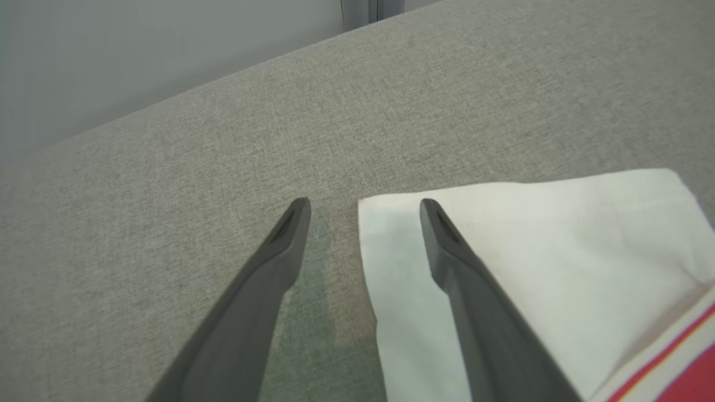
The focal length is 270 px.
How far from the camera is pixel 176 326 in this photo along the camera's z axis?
11.3cm

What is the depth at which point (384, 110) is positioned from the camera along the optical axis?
13.9 centimetres

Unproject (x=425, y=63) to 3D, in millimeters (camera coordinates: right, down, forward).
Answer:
(36, -71, 149)

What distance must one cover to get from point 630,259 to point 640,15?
15.0 centimetres

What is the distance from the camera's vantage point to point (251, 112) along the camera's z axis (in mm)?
147

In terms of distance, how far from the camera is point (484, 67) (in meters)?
0.14

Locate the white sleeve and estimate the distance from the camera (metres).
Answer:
(558, 239), 0.112 metres

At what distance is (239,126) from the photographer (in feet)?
0.47

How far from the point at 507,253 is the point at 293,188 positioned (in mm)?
99

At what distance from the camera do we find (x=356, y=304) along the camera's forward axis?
0.363 ft

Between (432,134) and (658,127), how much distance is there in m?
0.11

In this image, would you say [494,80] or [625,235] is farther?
[494,80]

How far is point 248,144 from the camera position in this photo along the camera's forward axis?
0.14m

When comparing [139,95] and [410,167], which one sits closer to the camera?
[410,167]

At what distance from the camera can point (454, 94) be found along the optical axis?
0.455ft

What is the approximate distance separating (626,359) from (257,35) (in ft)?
1.62

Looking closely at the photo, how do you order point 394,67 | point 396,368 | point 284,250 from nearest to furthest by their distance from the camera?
point 284,250 → point 396,368 → point 394,67

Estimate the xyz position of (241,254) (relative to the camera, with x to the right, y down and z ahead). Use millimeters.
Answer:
(-53, 29, 121)
